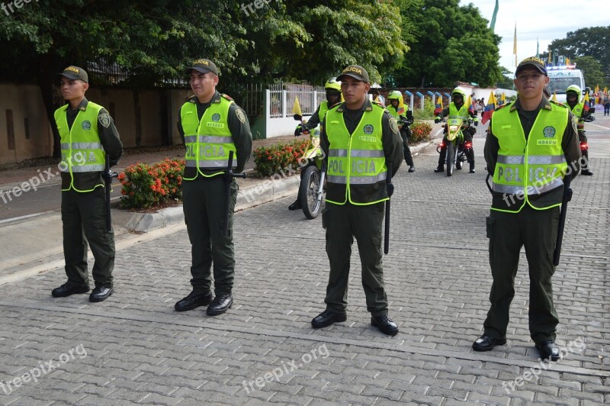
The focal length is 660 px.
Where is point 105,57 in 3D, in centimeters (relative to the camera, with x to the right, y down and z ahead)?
(-411, -300, 1357)

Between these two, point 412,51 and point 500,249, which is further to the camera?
point 412,51

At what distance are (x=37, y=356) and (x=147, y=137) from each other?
48.1 ft

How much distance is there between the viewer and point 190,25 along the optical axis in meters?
12.5

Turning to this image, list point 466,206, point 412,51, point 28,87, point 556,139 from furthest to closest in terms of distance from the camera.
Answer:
point 412,51 > point 28,87 > point 466,206 > point 556,139

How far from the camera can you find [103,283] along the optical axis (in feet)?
19.4

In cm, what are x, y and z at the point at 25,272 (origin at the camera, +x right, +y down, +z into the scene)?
(-287, 72, 675)

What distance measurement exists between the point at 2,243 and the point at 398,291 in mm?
4566

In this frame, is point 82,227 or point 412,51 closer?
point 82,227

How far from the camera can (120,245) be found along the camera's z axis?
799 centimetres

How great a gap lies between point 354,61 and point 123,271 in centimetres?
1397

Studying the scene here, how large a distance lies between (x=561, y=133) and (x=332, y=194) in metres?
1.69

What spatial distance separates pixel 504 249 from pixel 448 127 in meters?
9.81

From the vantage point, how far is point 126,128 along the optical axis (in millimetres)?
17703

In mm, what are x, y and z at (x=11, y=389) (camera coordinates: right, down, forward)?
(-1804, 1147, 4047)

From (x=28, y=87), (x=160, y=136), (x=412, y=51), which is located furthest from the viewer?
(x=412, y=51)

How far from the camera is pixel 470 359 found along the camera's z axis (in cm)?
441

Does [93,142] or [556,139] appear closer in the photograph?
[556,139]

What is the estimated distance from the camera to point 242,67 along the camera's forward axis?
16594mm

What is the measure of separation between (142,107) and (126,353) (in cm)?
1472

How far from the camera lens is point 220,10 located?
13297 mm

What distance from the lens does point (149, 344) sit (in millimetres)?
4758

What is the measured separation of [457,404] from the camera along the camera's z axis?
12.4 feet
